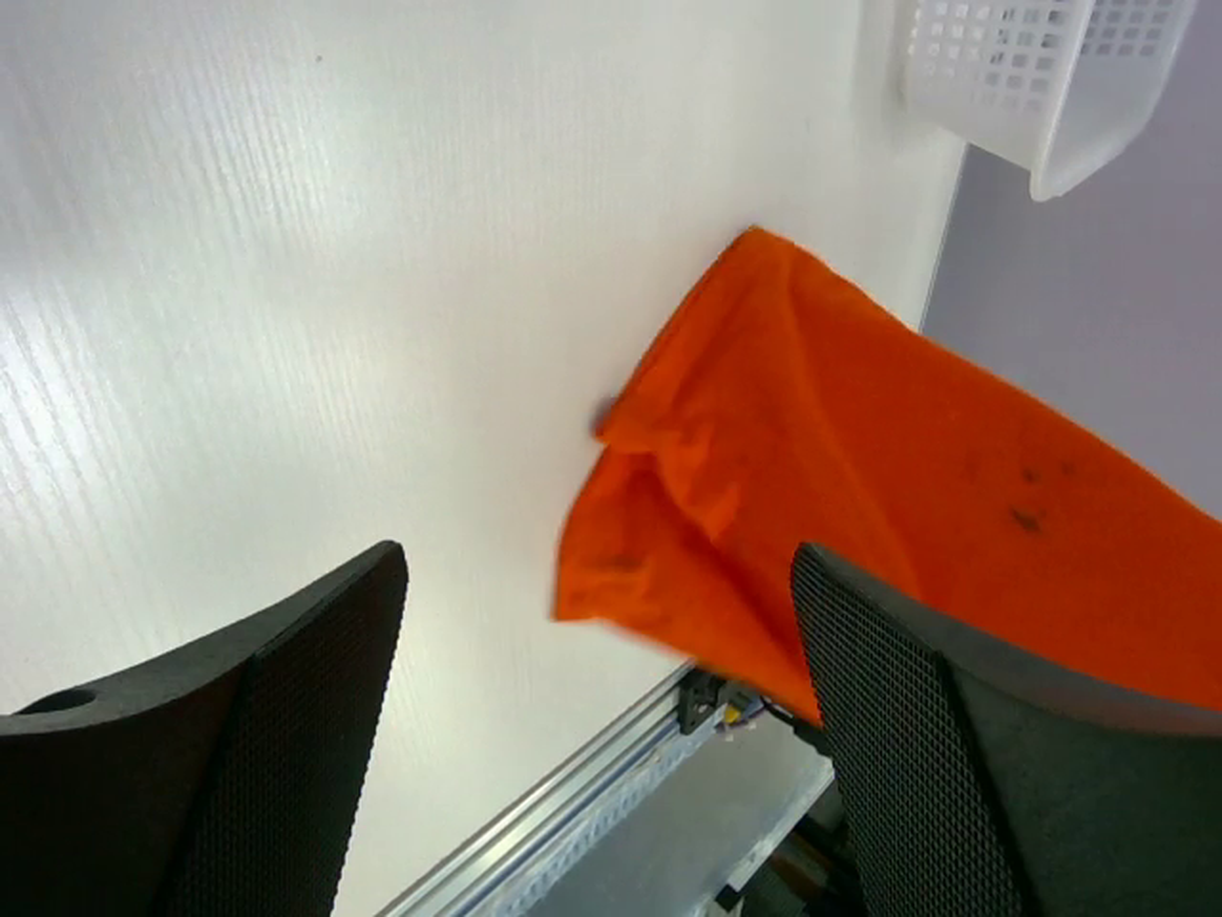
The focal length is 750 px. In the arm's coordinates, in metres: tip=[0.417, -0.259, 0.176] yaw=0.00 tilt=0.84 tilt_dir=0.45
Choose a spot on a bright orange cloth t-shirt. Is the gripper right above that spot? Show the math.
Bright orange cloth t-shirt: pixel (787, 419)
Where the gripper would land: (254, 341)
Offset right in the picture ≈ 0.217 m
Offset up in the picture ≈ -0.083 m
Picture right, in the arm's axes = (cos(yaw), sin(yaw)) = (cos(0.00), sin(0.00)) = (1.000, 0.000)
Picture up, in the arm's axes = (-sin(yaw), cos(yaw)) = (0.000, 1.000)
Move = offset right × picture right + offset up × picture up = 0.217 × (1.000, 0.000) + (-0.083) × (0.000, 1.000) = (0.217, -0.083) m
Goal = tip + move = (0.417, -0.259) + (0.217, -0.083) = (0.634, -0.342) m
Length of the move = √(0.217² + (-0.083)²) = 0.232 m
Lined up (within 0.02 m)? 0.232 ≥ 0.02, so no
